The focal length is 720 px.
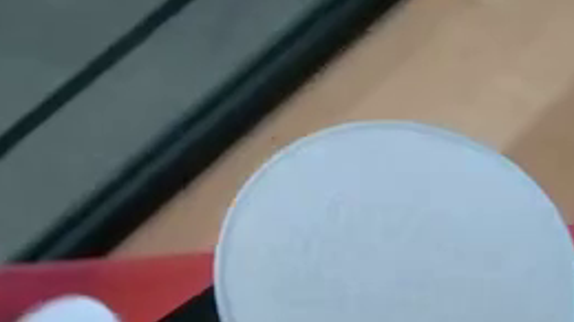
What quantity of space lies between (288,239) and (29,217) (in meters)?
1.510

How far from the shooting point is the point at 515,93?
1.006 feet

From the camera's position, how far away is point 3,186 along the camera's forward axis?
1564 millimetres

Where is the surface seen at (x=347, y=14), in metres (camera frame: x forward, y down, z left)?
(0.348, -0.071, -0.029)

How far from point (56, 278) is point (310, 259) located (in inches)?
7.21

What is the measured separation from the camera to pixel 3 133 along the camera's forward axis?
1664 mm

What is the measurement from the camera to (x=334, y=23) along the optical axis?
346 millimetres

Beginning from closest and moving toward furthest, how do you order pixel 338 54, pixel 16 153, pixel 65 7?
pixel 338 54 < pixel 16 153 < pixel 65 7

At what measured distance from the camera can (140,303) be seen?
0.759 ft

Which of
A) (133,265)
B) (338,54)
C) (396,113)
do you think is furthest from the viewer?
(338,54)

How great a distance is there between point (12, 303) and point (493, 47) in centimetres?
22.9

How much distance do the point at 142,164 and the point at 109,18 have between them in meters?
1.571

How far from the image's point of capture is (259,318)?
0.073 metres

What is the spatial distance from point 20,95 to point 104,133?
12.06 inches

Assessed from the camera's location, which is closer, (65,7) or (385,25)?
(385,25)

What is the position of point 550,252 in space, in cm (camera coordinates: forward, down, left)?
(7.7, 1.0, -2.9)

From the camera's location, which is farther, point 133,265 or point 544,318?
point 133,265

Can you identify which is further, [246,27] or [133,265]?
[246,27]

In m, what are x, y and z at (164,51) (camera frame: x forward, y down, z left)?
(1.674, -0.252, 0.284)

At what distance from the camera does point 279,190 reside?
0.080 m

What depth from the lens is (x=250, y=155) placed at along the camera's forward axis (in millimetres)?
327

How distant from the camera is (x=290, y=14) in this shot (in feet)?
5.303

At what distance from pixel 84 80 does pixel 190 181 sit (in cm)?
144.5
